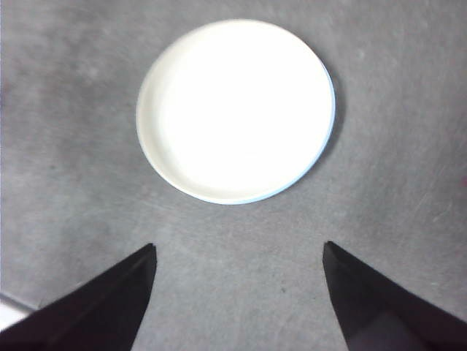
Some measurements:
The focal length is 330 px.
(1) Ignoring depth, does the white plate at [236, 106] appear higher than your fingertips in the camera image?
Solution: Yes.
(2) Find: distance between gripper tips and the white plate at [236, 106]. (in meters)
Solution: Roughly 0.266 m.
